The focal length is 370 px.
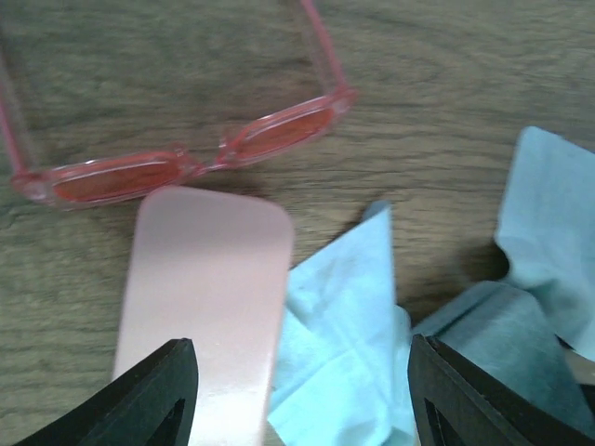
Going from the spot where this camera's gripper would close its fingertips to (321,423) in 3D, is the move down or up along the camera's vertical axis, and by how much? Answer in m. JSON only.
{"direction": "down", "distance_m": 0.076}

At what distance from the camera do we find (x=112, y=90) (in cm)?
17.5

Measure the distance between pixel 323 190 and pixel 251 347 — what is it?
0.091 metres

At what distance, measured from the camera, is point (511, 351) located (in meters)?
0.189

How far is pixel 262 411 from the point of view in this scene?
168 mm

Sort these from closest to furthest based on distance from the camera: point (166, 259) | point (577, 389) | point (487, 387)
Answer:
point (487, 387)
point (166, 259)
point (577, 389)

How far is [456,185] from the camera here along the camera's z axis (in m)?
0.225

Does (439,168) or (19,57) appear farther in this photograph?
(439,168)

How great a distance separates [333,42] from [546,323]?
0.193 meters

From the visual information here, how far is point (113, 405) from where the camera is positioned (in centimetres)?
6.1

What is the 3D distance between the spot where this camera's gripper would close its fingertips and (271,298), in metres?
0.073

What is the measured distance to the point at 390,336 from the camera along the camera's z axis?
0.205m

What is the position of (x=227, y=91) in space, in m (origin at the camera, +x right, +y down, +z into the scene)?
(-0.038, -0.070, 0.189)

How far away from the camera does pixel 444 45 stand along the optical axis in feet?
0.728

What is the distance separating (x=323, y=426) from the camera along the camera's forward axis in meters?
0.203

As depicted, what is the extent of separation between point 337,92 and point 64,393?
207 mm

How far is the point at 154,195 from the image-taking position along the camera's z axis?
153 mm

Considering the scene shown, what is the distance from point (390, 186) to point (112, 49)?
16.2 centimetres

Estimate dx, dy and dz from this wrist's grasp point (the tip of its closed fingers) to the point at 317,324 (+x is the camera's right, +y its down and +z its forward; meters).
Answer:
(0.008, 0.019, 0.104)

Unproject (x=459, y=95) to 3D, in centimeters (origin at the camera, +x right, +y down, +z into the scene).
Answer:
(9.9, -8.2, 22.5)

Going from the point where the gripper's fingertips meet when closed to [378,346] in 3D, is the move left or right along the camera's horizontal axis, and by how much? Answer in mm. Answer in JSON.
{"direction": "right", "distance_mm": 43}

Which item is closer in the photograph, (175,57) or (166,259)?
(166,259)

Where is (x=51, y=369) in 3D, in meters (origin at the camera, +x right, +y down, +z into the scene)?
(-0.118, 0.068, 0.170)

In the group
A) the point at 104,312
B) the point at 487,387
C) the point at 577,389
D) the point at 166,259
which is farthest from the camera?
the point at 577,389

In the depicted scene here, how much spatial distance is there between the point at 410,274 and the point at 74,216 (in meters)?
0.182

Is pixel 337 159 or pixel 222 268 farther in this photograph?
pixel 337 159

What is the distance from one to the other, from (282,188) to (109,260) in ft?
0.307
